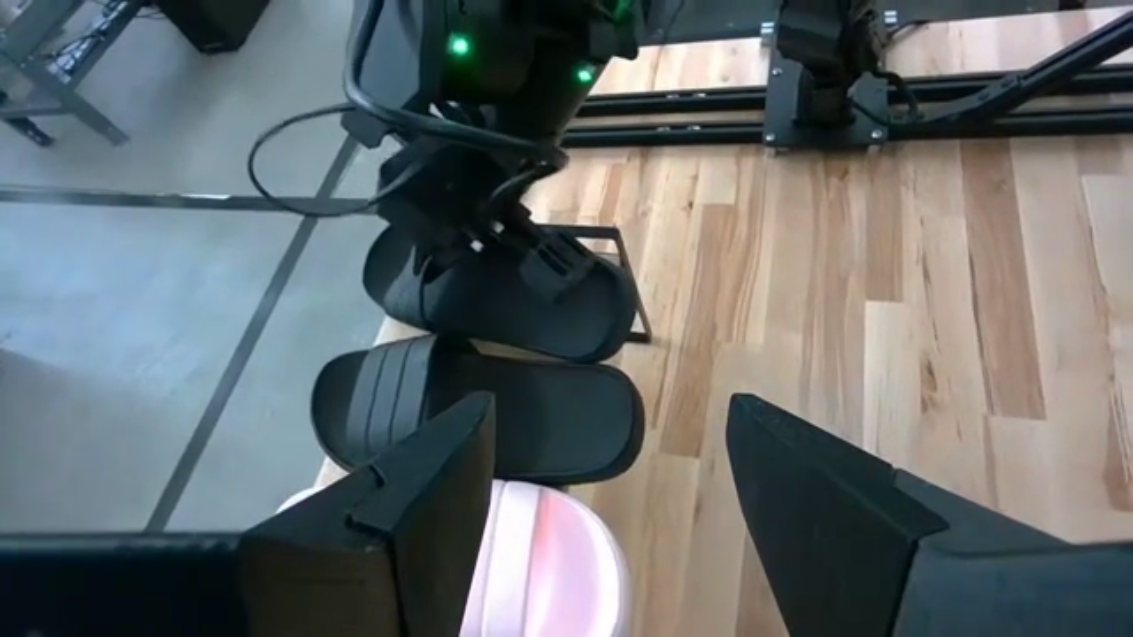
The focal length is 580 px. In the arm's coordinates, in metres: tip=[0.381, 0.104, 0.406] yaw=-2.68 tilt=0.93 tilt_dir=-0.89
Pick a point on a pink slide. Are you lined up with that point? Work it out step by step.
Pink slide: pixel (549, 591)
Going straight down, the gripper lands at: (733, 613)
Gap right in the image ≈ -0.090 m
Gap up in the image ≈ -0.002 m
Image right, in the arm's axes = (cos(yaw), sin(yaw)) = (cos(-2.68), sin(-2.68)) = (-0.895, -0.445)
Image up, in the arm's axes = (-sin(yaw), cos(yaw)) = (0.445, -0.895)
Move = gap right × image right + gap up × image up = -0.090 × (-0.895, -0.445) + (-0.002) × (0.445, -0.895) = (0.080, 0.042) m
Target = tip + move = (0.381, 0.104) + (0.080, 0.042) = (0.461, 0.146) m
Distance to move = √(0.080² + 0.042²) = 0.090 m
Lined up (within 0.02 m)? 0.090 ≥ 0.02, so no
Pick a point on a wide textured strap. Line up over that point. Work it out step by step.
Wide textured strap: pixel (392, 386)
Going straight down, the gripper lands at: (733, 613)
Gap right in the image ≈ -0.205 m
Gap up in the image ≈ 0.132 m
Image right, in the arm's axes = (cos(yaw), sin(yaw)) = (cos(-2.68), sin(-2.68)) = (-0.895, -0.445)
Image up, in the arm's axes = (-sin(yaw), cos(yaw)) = (0.445, -0.895)
Move = gap right × image right + gap up × image up = -0.205 × (-0.895, -0.445) + 0.132 × (0.445, -0.895) = (0.242, -0.027) m
Target = tip + move = (0.381, 0.104) + (0.242, -0.027) = (0.623, 0.077) m
Distance to move = √(0.242² + (-0.027)²) = 0.244 m
Lined up before moving (within 0.02 m)? 0.244 ≥ 0.02, so no
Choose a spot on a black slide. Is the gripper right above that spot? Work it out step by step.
Black slide: pixel (501, 321)
Going straight down, the gripper lands at: (733, 613)
Gap right in the image ≈ -0.135 m
Gap up in the image ≈ 0.187 m
Image right, in the arm's axes = (cos(yaw), sin(yaw)) = (cos(-2.68), sin(-2.68)) = (-0.895, -0.445)
Image up, in the arm's axes = (-sin(yaw), cos(yaw)) = (0.445, -0.895)
Move = gap right × image right + gap up × image up = -0.135 × (-0.895, -0.445) + 0.187 × (0.445, -0.895) = (0.204, -0.107) m
Target = tip + move = (0.381, 0.104) + (0.204, -0.107) = (0.585, -0.003) m
Distance to move = √(0.204² + (-0.107)²) = 0.230 m
Lined up (within 0.02 m)? 0.230 ≥ 0.02, so no
